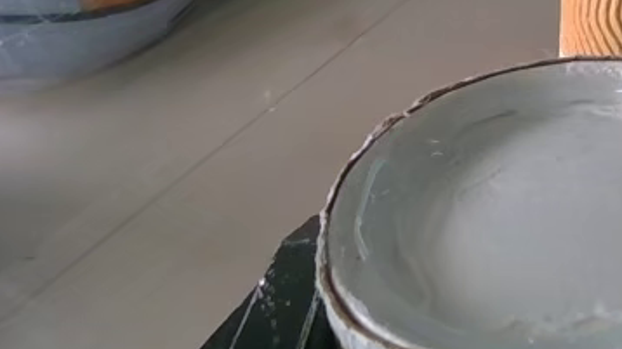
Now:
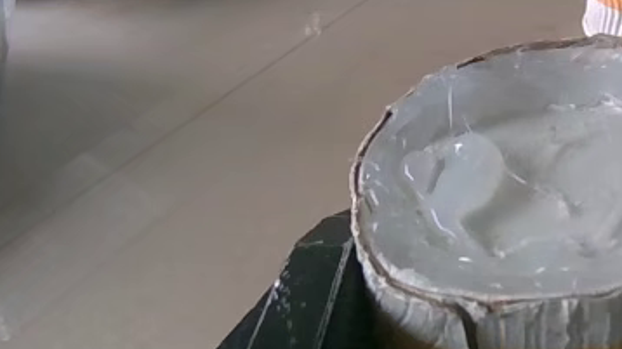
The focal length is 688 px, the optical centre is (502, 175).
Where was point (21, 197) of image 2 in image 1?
out of view
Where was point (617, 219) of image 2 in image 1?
moved
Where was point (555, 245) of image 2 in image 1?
moved
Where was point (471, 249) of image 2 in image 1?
moved
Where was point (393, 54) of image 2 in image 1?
[338, 142]
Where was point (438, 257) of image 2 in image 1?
moved
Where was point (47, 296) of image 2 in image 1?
out of view
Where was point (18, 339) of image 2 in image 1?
out of view
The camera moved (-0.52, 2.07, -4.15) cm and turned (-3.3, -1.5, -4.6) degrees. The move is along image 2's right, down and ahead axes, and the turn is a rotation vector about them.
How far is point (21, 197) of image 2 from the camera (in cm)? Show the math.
Match in image 1: out of view, so can't triangulate
Estimated depth ≈ 23.0 cm
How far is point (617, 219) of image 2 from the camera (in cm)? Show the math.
Match in image 1: it moved, so can't triangulate
Estimated depth ≈ 7.1 cm
